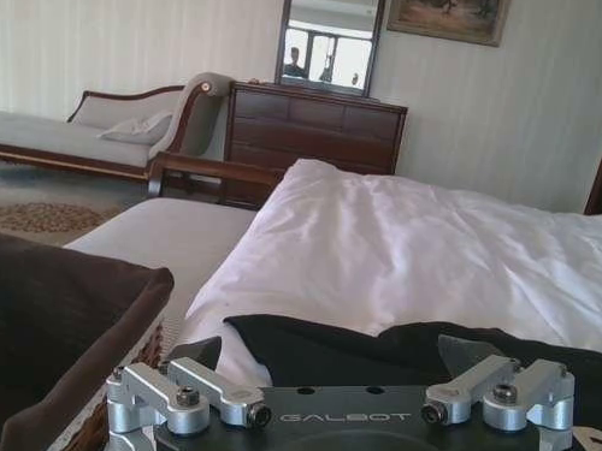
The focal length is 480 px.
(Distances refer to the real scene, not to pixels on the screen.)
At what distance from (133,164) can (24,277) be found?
99.30 inches

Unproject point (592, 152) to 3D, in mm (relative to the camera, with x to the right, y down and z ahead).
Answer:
(2153, -542, 3467)

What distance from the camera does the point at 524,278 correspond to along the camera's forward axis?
800mm

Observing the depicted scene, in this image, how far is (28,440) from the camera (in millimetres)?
281

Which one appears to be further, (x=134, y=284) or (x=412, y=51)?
(x=412, y=51)

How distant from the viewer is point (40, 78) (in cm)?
355.1

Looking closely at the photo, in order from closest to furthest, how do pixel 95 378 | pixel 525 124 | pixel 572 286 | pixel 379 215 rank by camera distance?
1. pixel 95 378
2. pixel 572 286
3. pixel 379 215
4. pixel 525 124

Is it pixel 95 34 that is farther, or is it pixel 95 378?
pixel 95 34

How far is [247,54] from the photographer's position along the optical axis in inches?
135.18

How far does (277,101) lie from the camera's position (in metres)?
3.047

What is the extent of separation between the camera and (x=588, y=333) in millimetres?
637

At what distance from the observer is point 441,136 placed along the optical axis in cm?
350.9

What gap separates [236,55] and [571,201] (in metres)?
2.723

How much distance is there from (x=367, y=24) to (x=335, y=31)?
22.9 cm

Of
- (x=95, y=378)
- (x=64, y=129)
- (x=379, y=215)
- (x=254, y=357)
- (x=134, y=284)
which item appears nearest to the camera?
(x=95, y=378)

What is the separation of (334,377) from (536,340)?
334mm

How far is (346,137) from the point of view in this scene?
308.3 cm

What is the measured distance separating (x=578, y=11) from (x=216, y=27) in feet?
8.236

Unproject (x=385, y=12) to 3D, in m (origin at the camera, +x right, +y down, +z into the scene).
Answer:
(0.588, -1.476, 3.304)

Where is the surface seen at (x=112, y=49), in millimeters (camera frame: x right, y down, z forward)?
(-1368, -1277, 3473)

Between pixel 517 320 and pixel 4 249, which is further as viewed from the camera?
pixel 517 320

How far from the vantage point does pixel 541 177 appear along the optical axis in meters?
3.536

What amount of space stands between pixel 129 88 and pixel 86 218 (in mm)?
1315
